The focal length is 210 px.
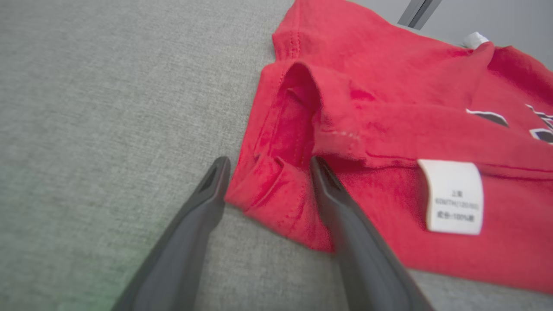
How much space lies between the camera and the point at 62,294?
6.3cm

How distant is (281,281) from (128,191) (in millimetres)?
68

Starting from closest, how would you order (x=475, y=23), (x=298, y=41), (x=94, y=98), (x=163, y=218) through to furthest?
(x=163, y=218)
(x=94, y=98)
(x=298, y=41)
(x=475, y=23)

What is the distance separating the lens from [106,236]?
0.240ft

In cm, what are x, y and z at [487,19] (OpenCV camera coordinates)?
(48.7, -30.1, 45.5)

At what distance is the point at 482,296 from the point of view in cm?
8.4

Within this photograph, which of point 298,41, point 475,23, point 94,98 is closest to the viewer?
point 94,98

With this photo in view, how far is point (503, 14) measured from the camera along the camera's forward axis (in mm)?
439

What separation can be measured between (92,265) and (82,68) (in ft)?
0.341

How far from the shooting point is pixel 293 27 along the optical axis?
0.465ft

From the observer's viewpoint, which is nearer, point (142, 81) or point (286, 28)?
point (142, 81)

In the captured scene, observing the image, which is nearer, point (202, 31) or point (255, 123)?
point (255, 123)

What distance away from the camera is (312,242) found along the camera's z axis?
0.267 feet

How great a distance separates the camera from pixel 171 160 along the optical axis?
9.1 cm

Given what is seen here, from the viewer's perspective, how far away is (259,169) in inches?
3.45

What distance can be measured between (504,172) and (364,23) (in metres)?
0.139

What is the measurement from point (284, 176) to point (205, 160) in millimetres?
36

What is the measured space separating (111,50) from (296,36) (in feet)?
0.372

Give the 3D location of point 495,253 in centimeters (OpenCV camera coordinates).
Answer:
(9.4, 4.5, 8.5)

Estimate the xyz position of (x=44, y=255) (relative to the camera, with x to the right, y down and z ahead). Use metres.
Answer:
(-0.079, 0.036, 0.067)

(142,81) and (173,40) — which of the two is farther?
(173,40)

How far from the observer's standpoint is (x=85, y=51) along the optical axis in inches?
4.68

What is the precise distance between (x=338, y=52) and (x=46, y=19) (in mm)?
198
